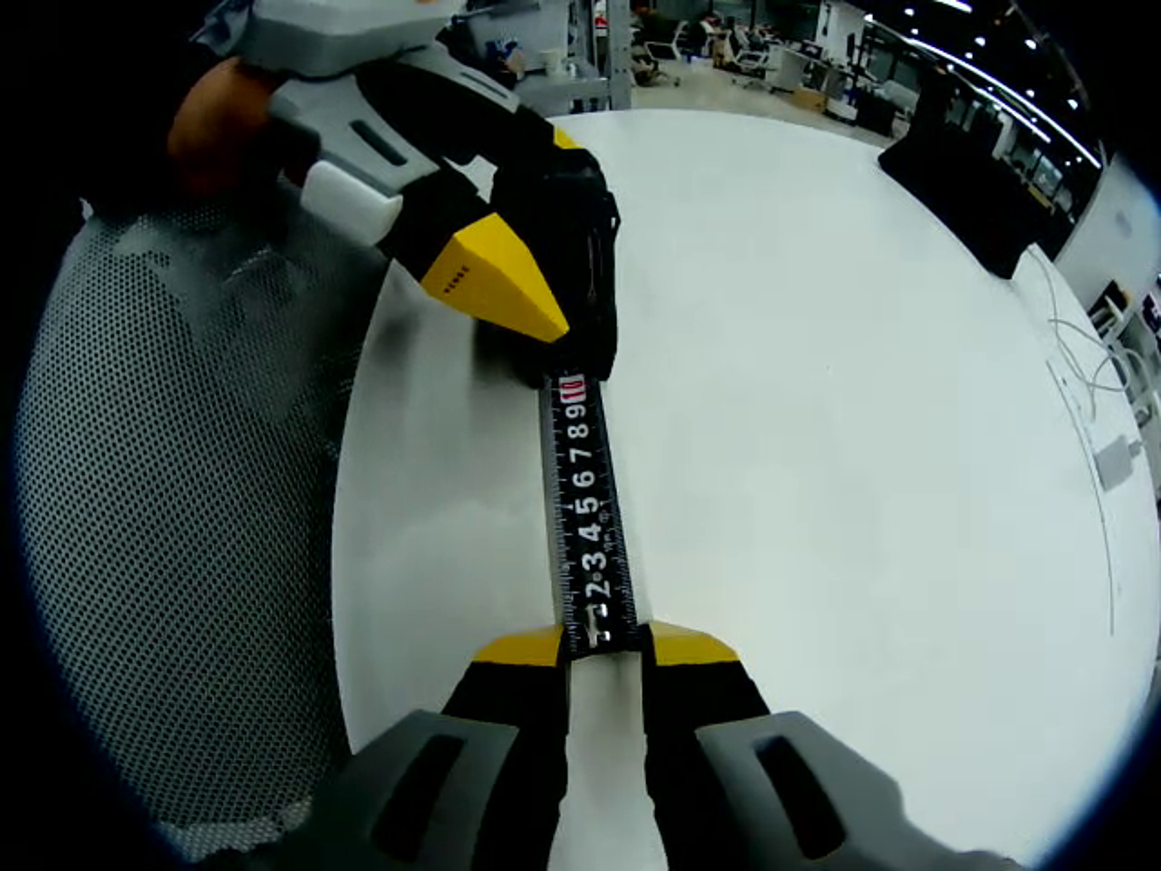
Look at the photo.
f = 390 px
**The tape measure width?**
About 1.0 inches.

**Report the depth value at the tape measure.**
About 5.1 inches.

